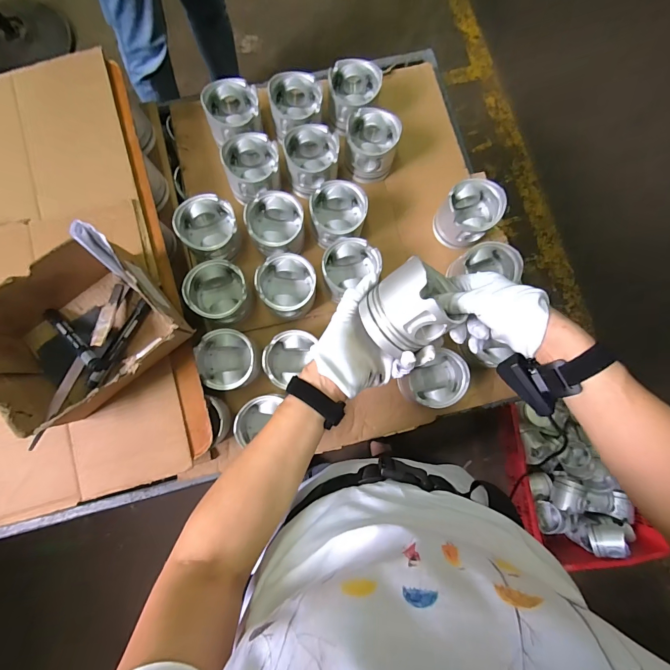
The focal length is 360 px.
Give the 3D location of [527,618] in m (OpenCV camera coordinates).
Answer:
(0.104, 0.153, 0.191)

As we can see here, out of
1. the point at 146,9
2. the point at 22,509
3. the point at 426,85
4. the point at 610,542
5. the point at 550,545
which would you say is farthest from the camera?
the point at 550,545

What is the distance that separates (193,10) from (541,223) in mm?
1389

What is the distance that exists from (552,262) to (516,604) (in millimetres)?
1479

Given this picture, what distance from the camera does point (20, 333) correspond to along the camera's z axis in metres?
0.481

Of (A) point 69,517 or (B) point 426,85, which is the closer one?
(A) point 69,517

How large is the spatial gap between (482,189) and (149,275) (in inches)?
21.46

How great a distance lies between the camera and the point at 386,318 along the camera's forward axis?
15.77 inches

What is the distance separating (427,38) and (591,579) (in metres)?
2.133

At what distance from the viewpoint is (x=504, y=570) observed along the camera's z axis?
0.223 meters

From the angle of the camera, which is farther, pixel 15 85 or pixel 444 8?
pixel 444 8

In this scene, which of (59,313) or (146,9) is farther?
(146,9)

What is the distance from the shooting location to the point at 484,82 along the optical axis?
1532 mm

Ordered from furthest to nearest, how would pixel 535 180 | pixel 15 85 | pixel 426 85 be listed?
pixel 535 180, pixel 426 85, pixel 15 85

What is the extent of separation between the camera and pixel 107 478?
1.574 feet

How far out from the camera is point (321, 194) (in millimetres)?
593

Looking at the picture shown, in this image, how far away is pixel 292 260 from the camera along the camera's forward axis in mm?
565

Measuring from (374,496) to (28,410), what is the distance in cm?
42.1

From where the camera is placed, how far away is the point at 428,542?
0.809 ft

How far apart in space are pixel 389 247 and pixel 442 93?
1.152ft

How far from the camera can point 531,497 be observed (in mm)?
1140

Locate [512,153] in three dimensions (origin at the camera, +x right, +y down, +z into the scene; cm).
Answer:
(72.5, -74.1, 145.5)

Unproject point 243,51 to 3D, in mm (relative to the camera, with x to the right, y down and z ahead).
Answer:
(-398, -1238, 1550)
